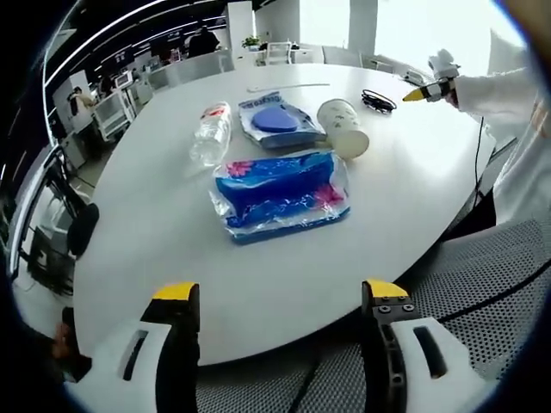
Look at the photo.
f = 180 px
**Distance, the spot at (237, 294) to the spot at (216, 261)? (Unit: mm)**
38 millimeters

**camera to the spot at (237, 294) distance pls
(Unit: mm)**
139 millimeters

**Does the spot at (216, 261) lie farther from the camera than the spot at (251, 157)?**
No

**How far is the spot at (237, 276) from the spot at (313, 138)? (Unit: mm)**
215 millimeters

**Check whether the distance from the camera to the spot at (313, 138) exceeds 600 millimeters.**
No

